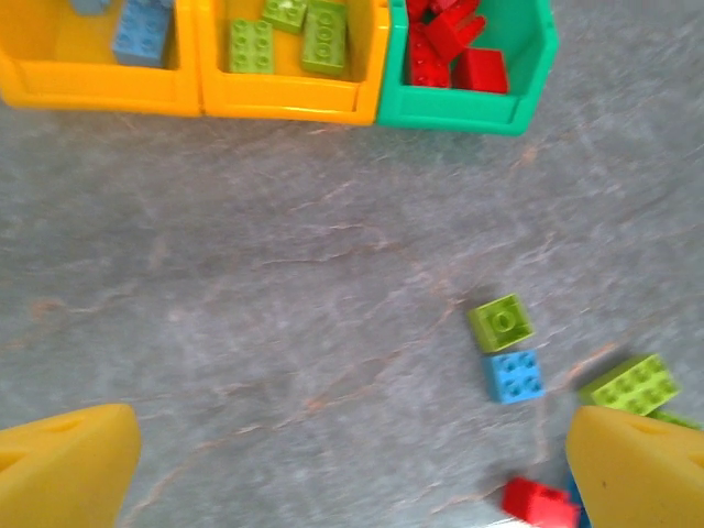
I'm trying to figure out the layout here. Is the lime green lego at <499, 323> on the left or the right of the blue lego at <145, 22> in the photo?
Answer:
right
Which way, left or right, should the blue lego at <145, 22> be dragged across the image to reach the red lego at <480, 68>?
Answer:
right
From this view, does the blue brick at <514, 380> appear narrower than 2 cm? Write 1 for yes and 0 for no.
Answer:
0
